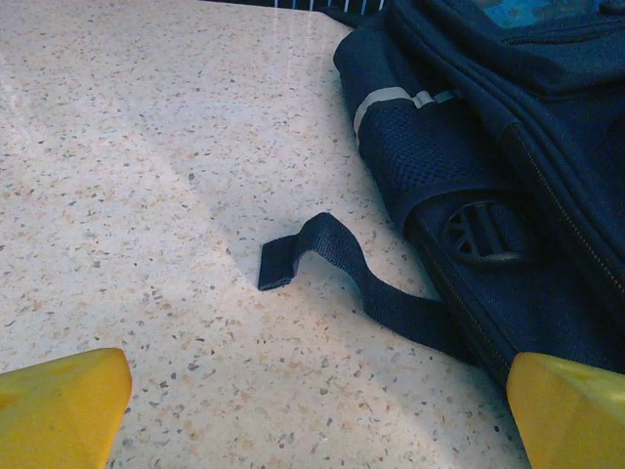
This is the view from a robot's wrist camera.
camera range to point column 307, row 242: 160 millimeters.
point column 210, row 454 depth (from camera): 134 millimeters.
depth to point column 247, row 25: 346 millimeters.
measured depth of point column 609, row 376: 77 millimeters.
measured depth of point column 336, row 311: 175 millimeters.
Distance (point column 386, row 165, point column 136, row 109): 173 millimeters.
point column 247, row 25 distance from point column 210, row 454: 344 millimeters.
